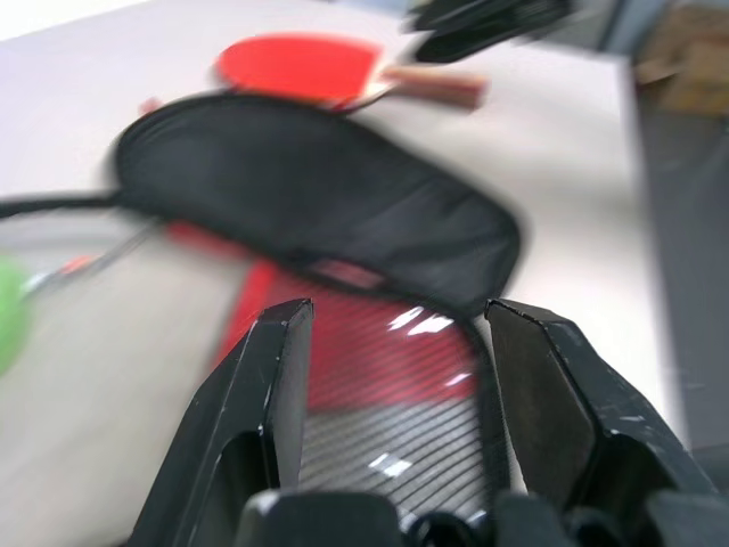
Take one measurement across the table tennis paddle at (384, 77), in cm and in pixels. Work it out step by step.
True size ≈ 25.2 cm
Edges: (222, 53), (483, 93)
Size in pixels = sqrt((483 - 222)^2 + (93 - 53)^2) = 264 px
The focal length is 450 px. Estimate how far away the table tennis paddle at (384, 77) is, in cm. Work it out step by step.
Distance = focal length * true size / size in pixels = 450 * 25.2 / 264 = 43.0 cm
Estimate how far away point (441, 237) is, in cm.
25.8
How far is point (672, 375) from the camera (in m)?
0.219
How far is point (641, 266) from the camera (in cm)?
27.0
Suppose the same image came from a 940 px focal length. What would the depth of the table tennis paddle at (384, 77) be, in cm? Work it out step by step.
Distance = focal length * true size / size in pixels = 940 * 25.2 / 264 = 89.7 cm
